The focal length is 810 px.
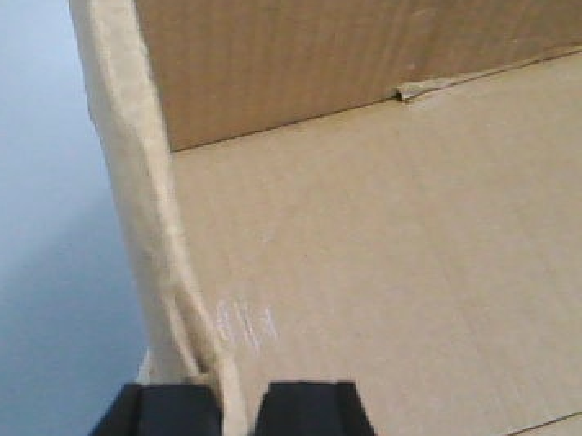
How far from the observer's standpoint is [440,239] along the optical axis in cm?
33.6

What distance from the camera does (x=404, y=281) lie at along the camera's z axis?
0.326m

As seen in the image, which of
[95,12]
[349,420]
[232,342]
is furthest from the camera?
[232,342]

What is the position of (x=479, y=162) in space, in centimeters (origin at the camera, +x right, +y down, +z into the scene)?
(8.0, -2.4, 35.3)

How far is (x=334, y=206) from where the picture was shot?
0.337 meters

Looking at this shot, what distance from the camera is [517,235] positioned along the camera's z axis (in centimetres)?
34.0

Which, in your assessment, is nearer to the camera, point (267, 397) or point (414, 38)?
point (267, 397)

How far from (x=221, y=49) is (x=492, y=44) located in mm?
126

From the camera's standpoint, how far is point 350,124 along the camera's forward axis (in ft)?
1.161

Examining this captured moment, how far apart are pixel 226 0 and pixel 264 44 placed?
3.0 cm

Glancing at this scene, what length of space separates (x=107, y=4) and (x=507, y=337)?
230 mm

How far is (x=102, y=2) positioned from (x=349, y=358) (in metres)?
0.200

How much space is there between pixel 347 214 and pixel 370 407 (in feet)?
0.259

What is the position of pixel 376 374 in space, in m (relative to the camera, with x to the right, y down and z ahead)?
(0.032, 0.059, 0.308)

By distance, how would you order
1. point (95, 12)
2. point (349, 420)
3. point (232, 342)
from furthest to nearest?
point (232, 342) → point (95, 12) → point (349, 420)

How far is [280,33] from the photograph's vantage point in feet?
0.951

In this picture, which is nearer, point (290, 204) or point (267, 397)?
point (267, 397)

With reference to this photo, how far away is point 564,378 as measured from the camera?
12.45 inches

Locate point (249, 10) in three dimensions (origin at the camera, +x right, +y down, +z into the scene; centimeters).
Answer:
(-1.4, -7.1, 27.4)

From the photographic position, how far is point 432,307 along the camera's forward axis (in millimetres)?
322

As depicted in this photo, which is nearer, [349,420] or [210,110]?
[349,420]

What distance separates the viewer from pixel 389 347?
0.313m

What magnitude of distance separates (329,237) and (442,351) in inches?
2.43
